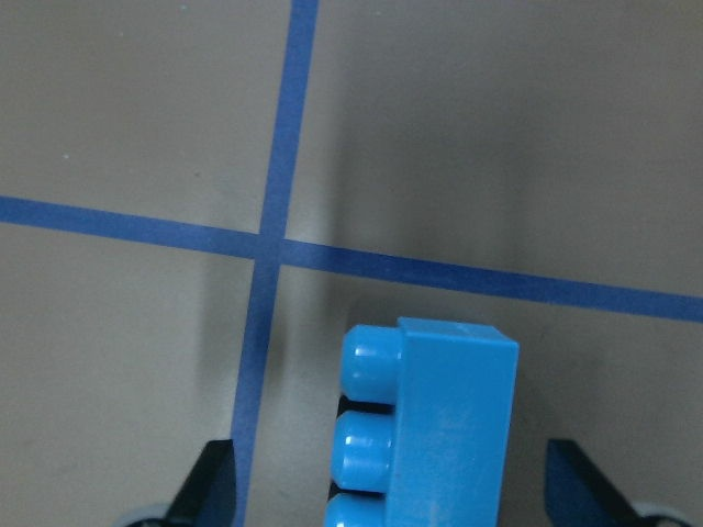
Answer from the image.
In camera coordinates, the point at (x=388, y=216) has a depth of 0.197 metres.
The point at (x=185, y=56) and the point at (x=501, y=433) sit about 0.178 metres from each other.
The distance between the lens and the point at (x=431, y=147) is 0.196 metres.
